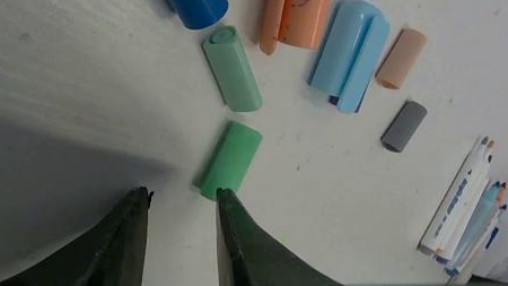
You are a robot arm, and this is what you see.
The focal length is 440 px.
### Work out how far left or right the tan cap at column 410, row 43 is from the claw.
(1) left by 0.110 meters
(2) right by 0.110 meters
2

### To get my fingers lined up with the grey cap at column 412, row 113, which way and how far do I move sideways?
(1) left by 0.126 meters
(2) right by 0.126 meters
2

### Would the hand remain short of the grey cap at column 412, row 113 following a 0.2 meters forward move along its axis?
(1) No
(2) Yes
1

